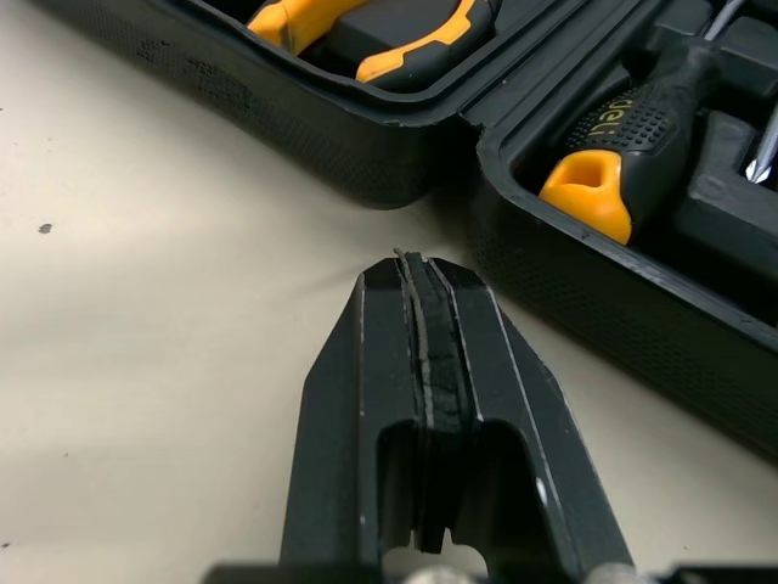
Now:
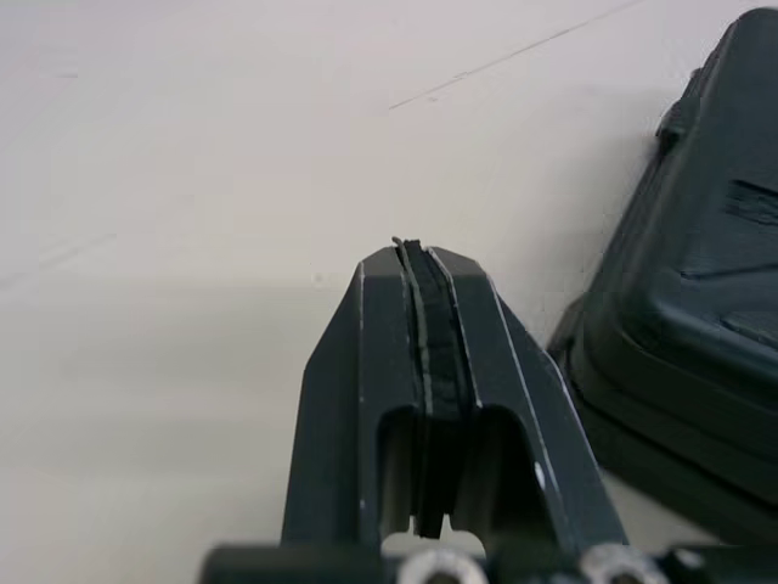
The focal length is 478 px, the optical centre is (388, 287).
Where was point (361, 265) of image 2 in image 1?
on the gripper
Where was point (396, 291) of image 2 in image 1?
on the gripper
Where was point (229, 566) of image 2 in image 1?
on the gripper
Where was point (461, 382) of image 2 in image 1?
on the gripper
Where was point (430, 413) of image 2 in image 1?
on the gripper
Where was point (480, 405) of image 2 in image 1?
on the gripper
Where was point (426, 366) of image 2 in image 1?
on the gripper
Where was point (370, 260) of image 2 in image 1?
on the gripper
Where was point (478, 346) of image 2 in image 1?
on the gripper
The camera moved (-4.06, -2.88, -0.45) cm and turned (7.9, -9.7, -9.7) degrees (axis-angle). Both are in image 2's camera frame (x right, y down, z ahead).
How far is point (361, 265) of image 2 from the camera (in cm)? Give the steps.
In image 1: it moves with the camera, so can't triangulate
Depth by eye ≈ 7.5 cm
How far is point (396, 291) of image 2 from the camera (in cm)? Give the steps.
In image 1: it moves with the camera, so can't triangulate
Depth by eye ≈ 6.7 cm
